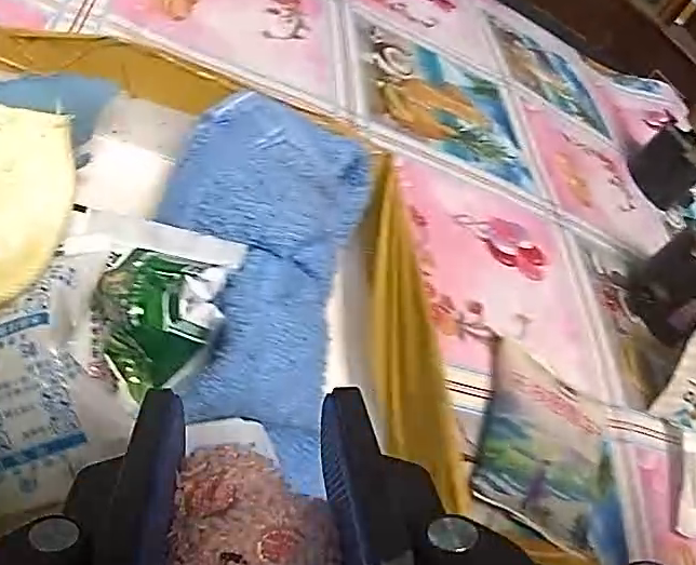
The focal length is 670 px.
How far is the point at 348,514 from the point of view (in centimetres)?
9.4

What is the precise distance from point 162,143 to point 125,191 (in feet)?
0.088

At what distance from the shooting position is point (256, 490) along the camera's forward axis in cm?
10.8

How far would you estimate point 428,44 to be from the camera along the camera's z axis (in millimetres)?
476

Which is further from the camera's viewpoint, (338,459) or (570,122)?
(570,122)

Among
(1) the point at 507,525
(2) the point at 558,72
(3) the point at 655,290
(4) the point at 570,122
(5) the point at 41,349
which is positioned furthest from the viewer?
(2) the point at 558,72

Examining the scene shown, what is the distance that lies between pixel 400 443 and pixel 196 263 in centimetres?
8.5

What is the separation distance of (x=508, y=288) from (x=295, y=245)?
16.8 cm

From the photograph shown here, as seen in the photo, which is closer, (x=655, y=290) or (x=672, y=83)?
(x=655, y=290)

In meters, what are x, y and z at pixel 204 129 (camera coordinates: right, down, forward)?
(-0.049, -0.053, 0.221)

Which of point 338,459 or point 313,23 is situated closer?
point 338,459

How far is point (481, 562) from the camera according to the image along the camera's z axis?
0.078 metres

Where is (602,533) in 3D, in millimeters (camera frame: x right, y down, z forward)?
(118, 114, 273)

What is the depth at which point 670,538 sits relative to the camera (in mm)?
298

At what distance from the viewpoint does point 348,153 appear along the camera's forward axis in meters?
0.248

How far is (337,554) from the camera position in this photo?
0.330 ft

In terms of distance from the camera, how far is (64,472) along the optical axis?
0.147m

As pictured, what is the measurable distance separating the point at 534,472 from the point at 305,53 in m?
0.259

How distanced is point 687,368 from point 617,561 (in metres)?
0.120

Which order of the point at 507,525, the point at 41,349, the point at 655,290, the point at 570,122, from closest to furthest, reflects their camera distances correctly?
the point at 41,349
the point at 507,525
the point at 655,290
the point at 570,122

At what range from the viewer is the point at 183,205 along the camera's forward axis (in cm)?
20.4

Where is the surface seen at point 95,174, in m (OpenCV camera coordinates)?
(-0.093, -0.040, 0.231)

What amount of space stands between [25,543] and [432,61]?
44.3cm
